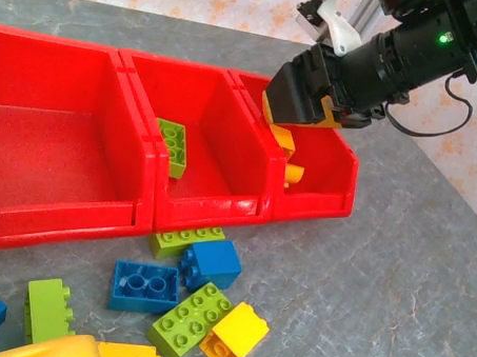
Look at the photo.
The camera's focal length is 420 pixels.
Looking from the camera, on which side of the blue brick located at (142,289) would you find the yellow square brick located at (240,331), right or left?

Right.

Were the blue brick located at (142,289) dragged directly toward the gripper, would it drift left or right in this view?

Right.

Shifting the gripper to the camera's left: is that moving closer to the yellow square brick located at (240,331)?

Yes.

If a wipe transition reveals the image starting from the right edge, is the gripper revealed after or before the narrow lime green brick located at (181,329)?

Before.

